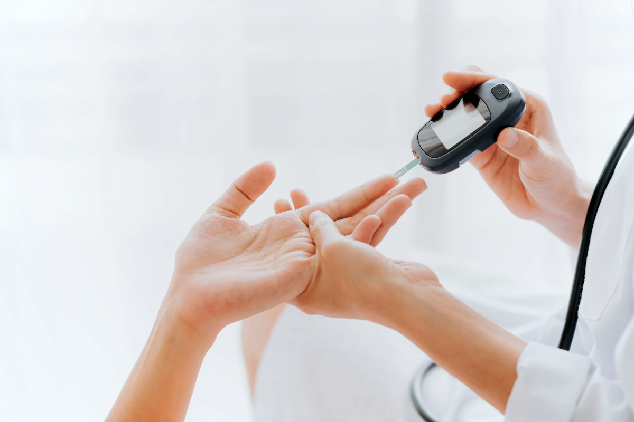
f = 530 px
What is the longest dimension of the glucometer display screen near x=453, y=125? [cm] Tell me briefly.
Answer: 5.3 cm, roughly.
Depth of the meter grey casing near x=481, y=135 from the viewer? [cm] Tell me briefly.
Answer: Roughly 35.0 cm from the viewpoint.
